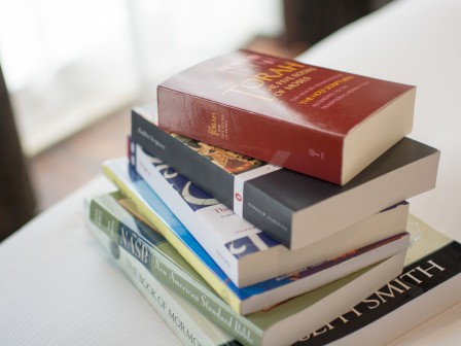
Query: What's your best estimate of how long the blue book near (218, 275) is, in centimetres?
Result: 24.0 cm.
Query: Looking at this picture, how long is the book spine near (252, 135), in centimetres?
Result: 14.8 cm.
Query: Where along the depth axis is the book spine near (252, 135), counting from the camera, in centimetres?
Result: 75.8 cm.
